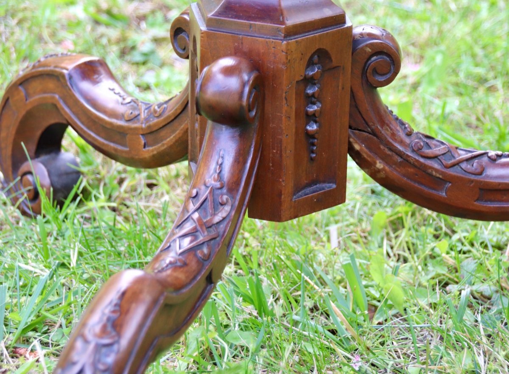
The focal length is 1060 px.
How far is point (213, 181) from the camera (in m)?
0.928
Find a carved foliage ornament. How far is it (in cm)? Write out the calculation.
Pixel: (198, 222)
Edges: (162, 271), (223, 151)
Apparent size = √((223 - 162)² + (271 - 151)²) = 135 px
Physical size ≈ 11.5 cm
Depth = focal length × physical size / apparent size = 1060 × 11.5 / 135 = 90.3 cm
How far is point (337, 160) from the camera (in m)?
1.009
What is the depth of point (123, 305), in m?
0.793
